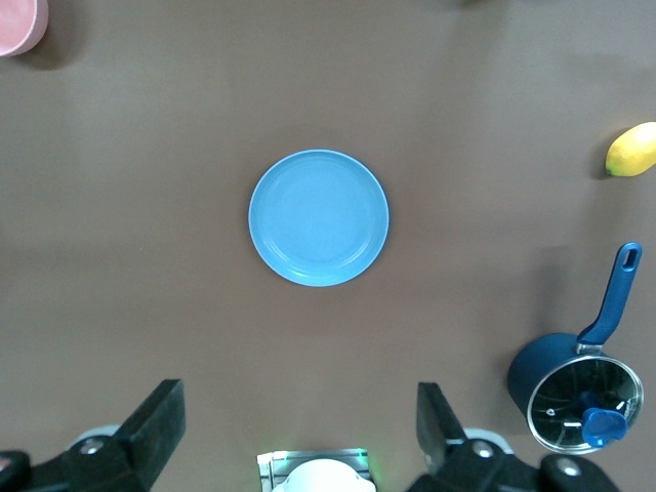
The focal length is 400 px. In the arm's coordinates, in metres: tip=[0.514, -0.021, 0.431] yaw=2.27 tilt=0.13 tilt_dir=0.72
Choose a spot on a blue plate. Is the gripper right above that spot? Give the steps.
Blue plate: at (320, 212)
Going straight down, the gripper lands at: (318, 216)
Error right in the image: about 0.002 m
Error up in the image: about 0.005 m
Image right, in the arm's axes = (cos(yaw), sin(yaw)) = (cos(2.27), sin(2.27)) = (-0.644, 0.765)
Image up, in the arm's axes = (-sin(yaw), cos(yaw)) = (-0.765, -0.644)
Move = error right * image right + error up * image up = 0.002 * (-0.644, 0.765) + 0.005 * (-0.765, -0.644) = (-0.005, -0.002) m
New position = tip + move = (0.514, -0.021) + (-0.005, -0.002) = (0.509, -0.023) m
Length of the move = sqrt((-0.005)^2 + (-0.002)^2) = 0.005 m
Lined up (within 0.02 m)? 0.005 < 0.02, so yes
